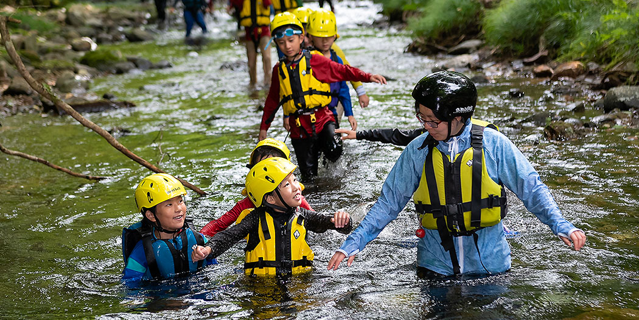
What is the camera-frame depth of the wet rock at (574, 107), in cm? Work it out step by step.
Opposite edges: (565, 106), (584, 106)
Actual size parallel to the image plane ≈ 29.6 cm
Size in the image = 584 - 565 = 19 px
Focal length ≈ 620 px
Depth = focal length * actual size / size in the image = 620 * 29.6 / 19 = 965.9 cm
